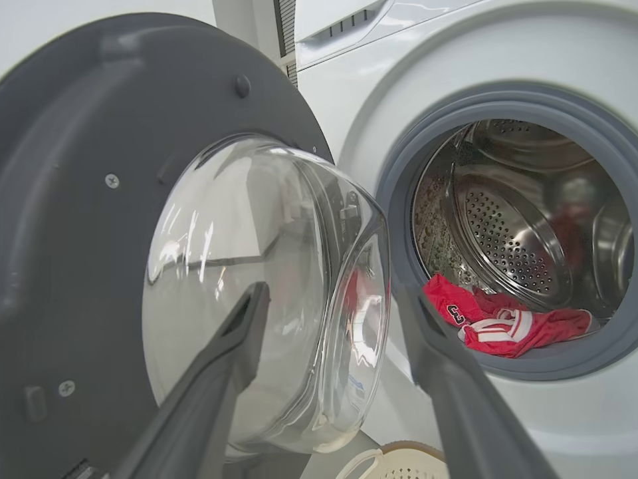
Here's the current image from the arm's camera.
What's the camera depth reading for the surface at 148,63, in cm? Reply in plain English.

Close to 19.7 cm.

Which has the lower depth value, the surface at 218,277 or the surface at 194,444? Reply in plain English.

The closer one is the surface at 194,444.

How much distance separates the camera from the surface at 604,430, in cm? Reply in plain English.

It's about 30.6 cm away.

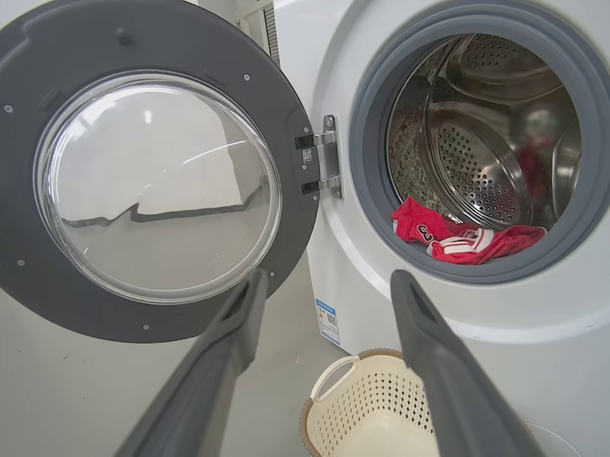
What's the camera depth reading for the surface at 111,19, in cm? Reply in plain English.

Close to 35.0 cm.

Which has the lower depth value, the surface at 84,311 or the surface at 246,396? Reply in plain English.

The closer one is the surface at 84,311.

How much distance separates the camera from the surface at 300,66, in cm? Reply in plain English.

It's about 50.7 cm away.

